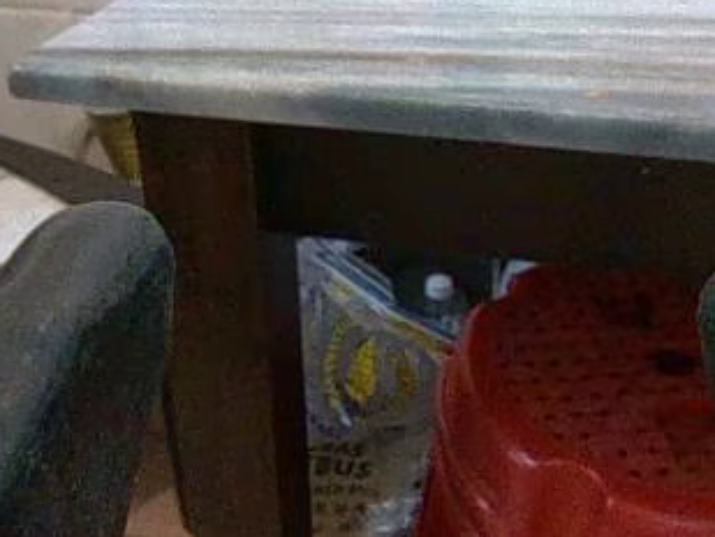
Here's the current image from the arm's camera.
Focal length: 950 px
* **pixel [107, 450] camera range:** 0.082 metres.
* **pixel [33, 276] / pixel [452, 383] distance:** 0.565 metres.
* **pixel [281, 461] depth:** 0.561 metres.
